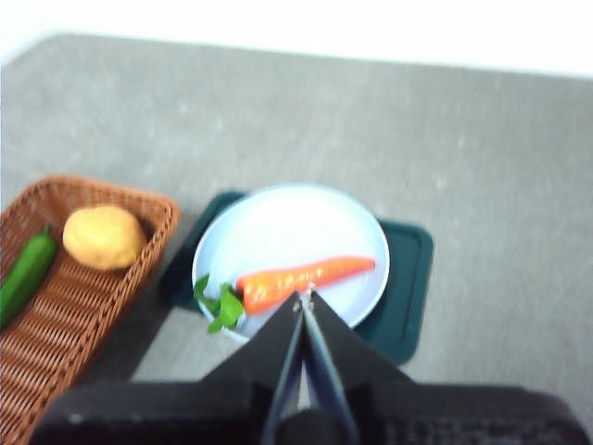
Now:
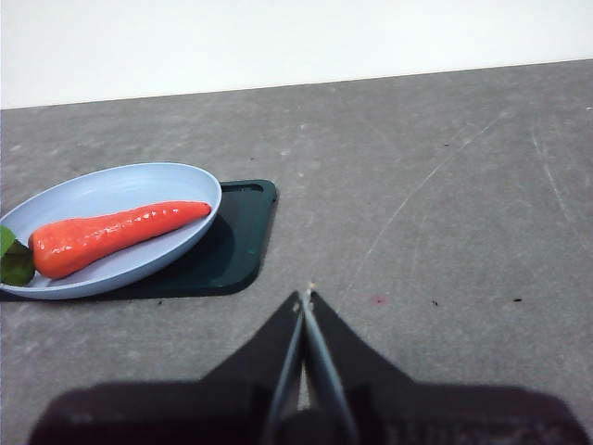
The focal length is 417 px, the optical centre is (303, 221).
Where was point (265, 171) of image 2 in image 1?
[420, 208]
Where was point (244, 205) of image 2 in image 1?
[402, 258]
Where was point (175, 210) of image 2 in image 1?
[348, 267]
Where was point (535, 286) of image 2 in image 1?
out of view
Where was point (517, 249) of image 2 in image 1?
out of view
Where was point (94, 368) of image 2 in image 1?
hidden
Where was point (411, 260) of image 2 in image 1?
[557, 375]
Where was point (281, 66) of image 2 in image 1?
[444, 44]
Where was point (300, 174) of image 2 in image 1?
[456, 222]
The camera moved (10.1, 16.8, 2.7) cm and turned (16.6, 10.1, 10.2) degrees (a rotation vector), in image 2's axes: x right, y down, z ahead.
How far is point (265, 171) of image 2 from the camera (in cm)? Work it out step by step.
In image 1: (420, 208)
Lens distortion: small
With the camera's turn undone = (420, 208) rotated by (-16.6, -10.1, -10.2) degrees = (352, 315)
Disparity in y = 315 - 171 = 144 px
Pixels from centre = 315 - 221 = 94 px
Depth = (focal length · move down - pixels from centre · move ahead) / disparity = (417 · 16.8 - 94 · 2.7) / 144 = (7005.6 - 253.8) / 144 = 6751.8 / 144 = 46.9 cm
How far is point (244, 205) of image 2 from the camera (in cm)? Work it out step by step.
In image 1: (402, 258)
Lens distortion: small
With the camera's turn undone = (402, 258) rotated by (-16.6, -10.1, -10.2) degrees = (347, 371)
Disparity in y = 371 - 205 = 166 px
Pixels from centre = 371 - 221 = 150 px
Depth = (focal length · move down - pixels from centre · move ahead) / disparity = (417 · 16.8 - 150 · 2.7) / 166 = (7005.6 - 405) / 166 = 6600.6 / 166 = 39.8 cm
